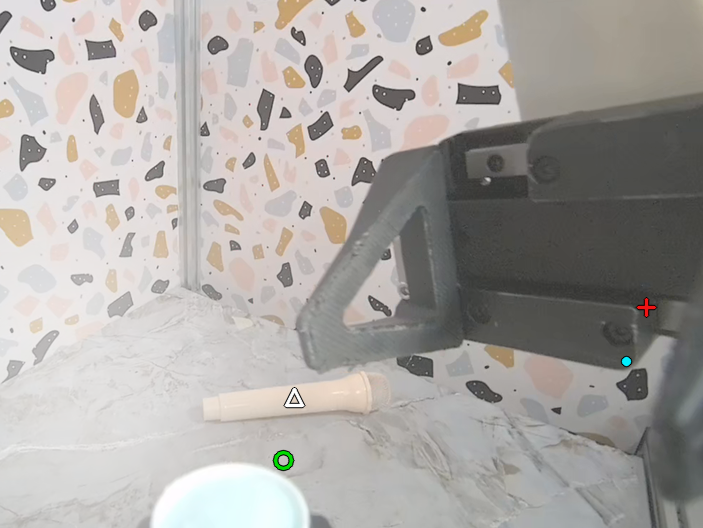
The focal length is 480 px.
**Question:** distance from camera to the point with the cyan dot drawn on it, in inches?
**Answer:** 6.1 inches

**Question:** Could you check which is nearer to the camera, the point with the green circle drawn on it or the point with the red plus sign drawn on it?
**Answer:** the point with the red plus sign drawn on it

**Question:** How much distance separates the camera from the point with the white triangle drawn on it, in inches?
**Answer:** 23.2 inches

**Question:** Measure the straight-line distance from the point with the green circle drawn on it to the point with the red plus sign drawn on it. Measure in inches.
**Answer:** 17.8 inches

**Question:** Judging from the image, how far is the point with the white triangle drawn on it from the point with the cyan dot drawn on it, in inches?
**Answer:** 18.7 inches

